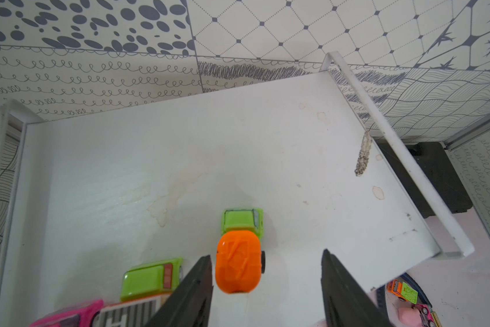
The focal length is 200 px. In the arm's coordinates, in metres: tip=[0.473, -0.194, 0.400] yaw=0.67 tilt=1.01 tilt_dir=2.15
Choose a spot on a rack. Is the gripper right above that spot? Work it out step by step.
Rack: pixel (203, 155)
Spot straight below the gripper: (264, 268)
Gap right in the image ≈ -0.048 m
Gap up in the image ≈ 0.079 m
Image right, in the arm's axes = (cos(yaw), sin(yaw)) = (cos(0.67), sin(0.67)) = (0.784, 0.621)
Image up, in the arm's axes = (-sin(yaw), cos(yaw)) = (-0.621, 0.784)
Move = gap right * image right + gap up * image up = -0.048 * (0.784, 0.621) + 0.079 * (-0.621, 0.784) = (-0.087, 0.032) m
New position = tip + move = (0.473, -0.194) + (-0.087, 0.032) = (0.386, -0.162) m
Distance to move = sqrt((-0.087)^2 + 0.032^2) = 0.093 m
Lined up (within 0.02 m)? 0.093 >= 0.02, so no
